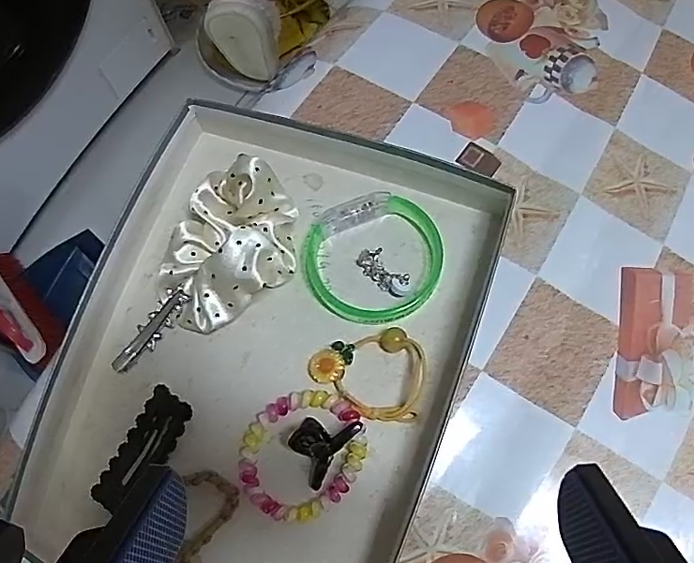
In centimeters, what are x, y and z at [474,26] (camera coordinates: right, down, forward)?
(9.2, -19.0, 39.2)

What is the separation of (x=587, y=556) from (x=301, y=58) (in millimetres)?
382

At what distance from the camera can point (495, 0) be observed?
400 millimetres

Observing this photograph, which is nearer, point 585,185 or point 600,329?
point 600,329

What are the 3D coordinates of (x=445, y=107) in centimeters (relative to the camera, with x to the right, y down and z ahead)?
(6.4, -11.6, 36.8)

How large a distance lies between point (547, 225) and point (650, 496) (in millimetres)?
173

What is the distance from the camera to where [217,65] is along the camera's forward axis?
1073 mm

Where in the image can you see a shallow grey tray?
(479,284)

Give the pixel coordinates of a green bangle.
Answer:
[375, 266]

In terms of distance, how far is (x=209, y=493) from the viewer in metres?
0.293

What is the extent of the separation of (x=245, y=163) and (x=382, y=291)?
103 millimetres

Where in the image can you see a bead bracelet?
[301, 456]

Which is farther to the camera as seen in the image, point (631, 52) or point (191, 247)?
point (631, 52)

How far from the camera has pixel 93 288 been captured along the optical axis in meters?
0.309

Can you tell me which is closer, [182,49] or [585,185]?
[585,185]

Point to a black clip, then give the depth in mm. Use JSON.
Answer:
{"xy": [142, 449], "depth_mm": 301}

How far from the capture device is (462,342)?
30.0cm

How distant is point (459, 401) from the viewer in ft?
1.002

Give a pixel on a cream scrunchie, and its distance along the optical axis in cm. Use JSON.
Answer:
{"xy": [225, 241], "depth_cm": 31.6}

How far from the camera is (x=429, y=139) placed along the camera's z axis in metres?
0.361

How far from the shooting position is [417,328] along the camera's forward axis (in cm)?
31.7

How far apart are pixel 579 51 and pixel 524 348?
0.234 m
